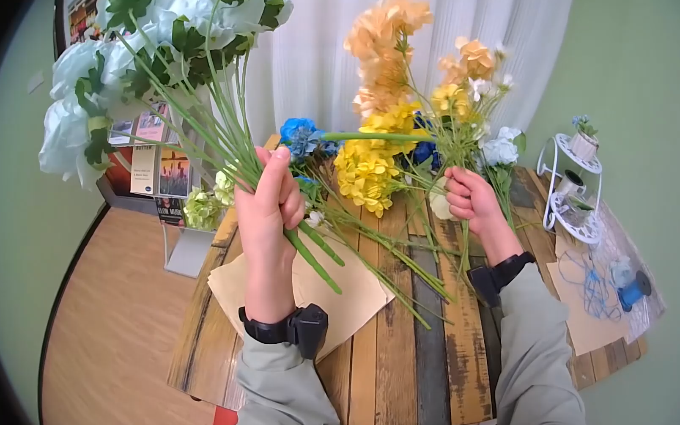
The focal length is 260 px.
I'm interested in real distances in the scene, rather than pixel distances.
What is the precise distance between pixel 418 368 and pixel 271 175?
39.1 centimetres

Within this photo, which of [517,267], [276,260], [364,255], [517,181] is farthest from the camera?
[517,181]

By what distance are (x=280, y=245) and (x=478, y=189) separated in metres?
0.304

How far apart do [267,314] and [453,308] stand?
0.374 m

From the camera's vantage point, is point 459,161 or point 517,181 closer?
point 459,161

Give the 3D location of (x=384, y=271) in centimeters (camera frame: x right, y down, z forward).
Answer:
(9.1, 12.3, 52.4)

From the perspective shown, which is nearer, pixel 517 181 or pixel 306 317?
pixel 306 317

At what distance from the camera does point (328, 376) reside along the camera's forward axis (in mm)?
374

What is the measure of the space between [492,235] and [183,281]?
171.7cm

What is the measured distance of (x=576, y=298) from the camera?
446 mm

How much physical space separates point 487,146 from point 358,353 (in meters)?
0.669

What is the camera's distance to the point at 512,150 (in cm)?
64.2

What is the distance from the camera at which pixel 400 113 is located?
47.6cm

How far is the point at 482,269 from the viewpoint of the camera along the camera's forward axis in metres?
0.356

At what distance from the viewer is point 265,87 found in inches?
32.50

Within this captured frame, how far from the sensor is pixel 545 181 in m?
0.837

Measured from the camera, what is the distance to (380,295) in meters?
0.461

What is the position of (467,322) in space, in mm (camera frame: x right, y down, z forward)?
(246, 221, 438)

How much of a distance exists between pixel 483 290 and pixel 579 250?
0.561 m

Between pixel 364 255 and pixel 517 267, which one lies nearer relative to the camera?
pixel 517 267

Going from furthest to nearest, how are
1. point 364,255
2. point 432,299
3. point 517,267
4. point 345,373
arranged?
point 364,255, point 432,299, point 345,373, point 517,267

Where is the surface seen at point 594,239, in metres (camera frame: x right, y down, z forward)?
(0.772, 0.082, 0.510)

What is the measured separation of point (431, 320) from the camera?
445mm
